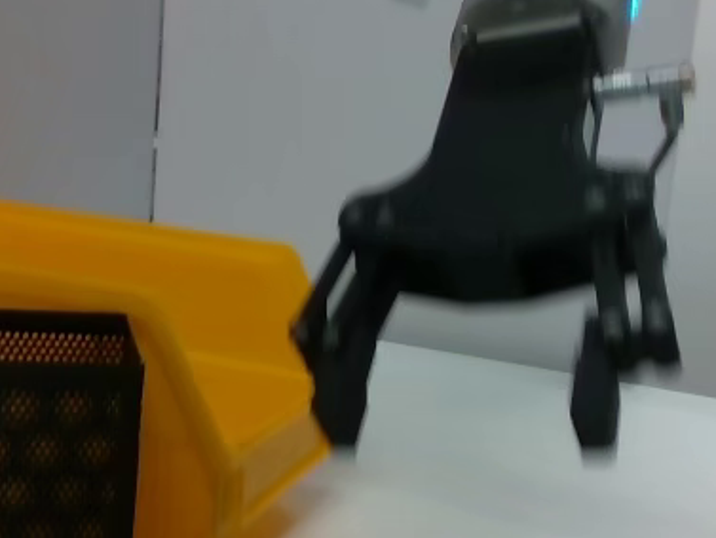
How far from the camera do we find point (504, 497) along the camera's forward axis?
0.583 m

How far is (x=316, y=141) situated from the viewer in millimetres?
904

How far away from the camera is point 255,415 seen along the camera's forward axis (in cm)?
55.2

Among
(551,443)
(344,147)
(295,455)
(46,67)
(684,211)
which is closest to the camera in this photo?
(295,455)

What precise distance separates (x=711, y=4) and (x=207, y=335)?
7.336 ft

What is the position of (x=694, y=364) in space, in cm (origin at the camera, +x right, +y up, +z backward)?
(76.5, -21.8, -269.0)

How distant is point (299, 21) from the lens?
894mm

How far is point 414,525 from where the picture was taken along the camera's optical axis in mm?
537

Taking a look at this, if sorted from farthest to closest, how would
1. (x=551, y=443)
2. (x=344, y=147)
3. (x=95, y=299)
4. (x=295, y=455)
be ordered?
1. (x=344, y=147)
2. (x=551, y=443)
3. (x=295, y=455)
4. (x=95, y=299)

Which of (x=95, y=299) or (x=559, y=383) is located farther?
(x=559, y=383)

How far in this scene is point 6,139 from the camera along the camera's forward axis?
736 millimetres

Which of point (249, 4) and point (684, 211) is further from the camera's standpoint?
point (684, 211)

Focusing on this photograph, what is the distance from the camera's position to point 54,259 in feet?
1.898

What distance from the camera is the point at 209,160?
92.9cm

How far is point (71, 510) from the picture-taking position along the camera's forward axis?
0.373 metres

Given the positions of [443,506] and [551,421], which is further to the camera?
[551,421]

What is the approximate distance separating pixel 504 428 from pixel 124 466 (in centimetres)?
35.8

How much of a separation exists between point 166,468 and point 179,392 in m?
0.033

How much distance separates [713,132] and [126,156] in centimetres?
197.3

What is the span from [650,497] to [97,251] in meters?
0.308

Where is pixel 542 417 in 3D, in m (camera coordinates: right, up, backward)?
(0.114, -0.092, -0.724)

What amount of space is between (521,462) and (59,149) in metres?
0.388

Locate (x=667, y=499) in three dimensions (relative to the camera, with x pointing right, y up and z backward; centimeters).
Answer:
(15.9, -11.9, -60.5)
